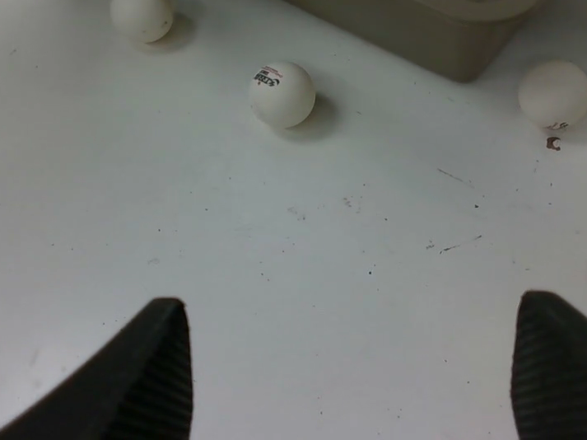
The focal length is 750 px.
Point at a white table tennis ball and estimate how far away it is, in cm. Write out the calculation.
Location: (282, 96)
Edge pixels: (249, 95), (315, 95)
Span in the image = 315 - 249 = 66 px
Real span ~ 3.9 cm
Distance from the camera = focal length * real span / span in the image = 750 * 3.9 / 66 = 44.3 cm
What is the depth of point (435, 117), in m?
0.458
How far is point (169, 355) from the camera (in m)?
0.105
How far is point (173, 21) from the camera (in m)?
0.499
